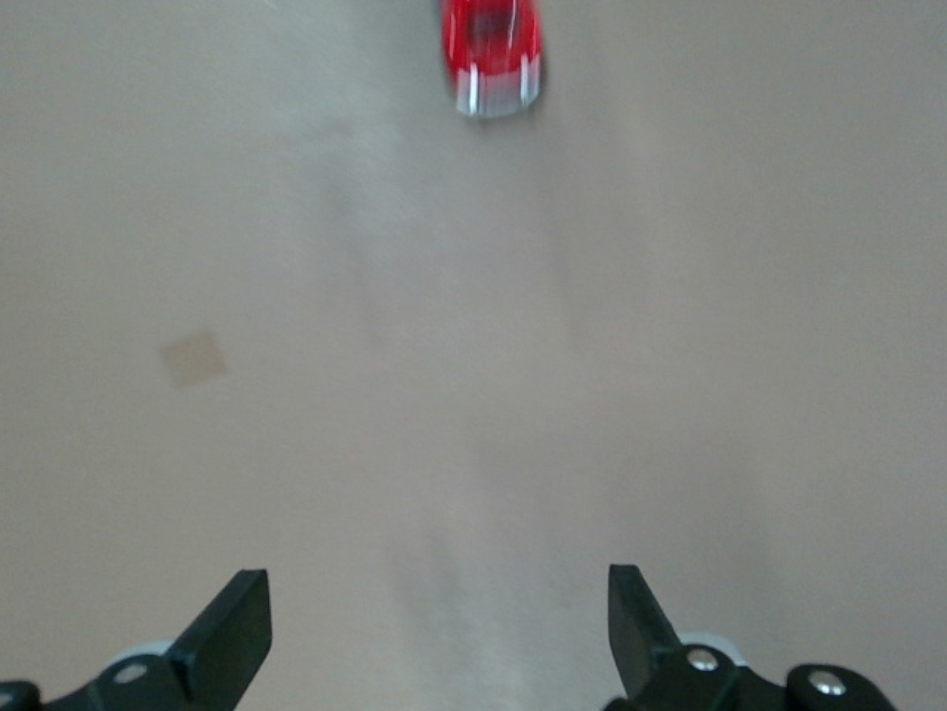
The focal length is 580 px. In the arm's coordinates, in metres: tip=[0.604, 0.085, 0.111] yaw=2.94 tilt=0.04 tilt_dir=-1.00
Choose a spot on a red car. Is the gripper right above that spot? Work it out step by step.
Red car: at (491, 36)
Where the gripper would land: (465, 474)
Error right in the image ~ 0.018 m
Error up in the image ~ 0.211 m
Image right, in the arm's axes = (cos(yaw), sin(yaw)) = (cos(2.94), sin(2.94)) = (-0.980, 0.200)
Image up, in the arm's axes = (-sin(yaw), cos(yaw)) = (-0.200, -0.980)
Move = error right * image right + error up * image up = 0.018 * (-0.980, 0.200) + 0.211 * (-0.200, -0.980) = (-0.060, -0.203) m
Target = tip + move = (0.604, 0.085) + (-0.060, -0.203) = (0.544, -0.118) m
Length of the move = sqrt((-0.060)**2 + (-0.203)**2) = 0.212 m
Lined up (within 0.02 m)? 0.212 >= 0.02, so no
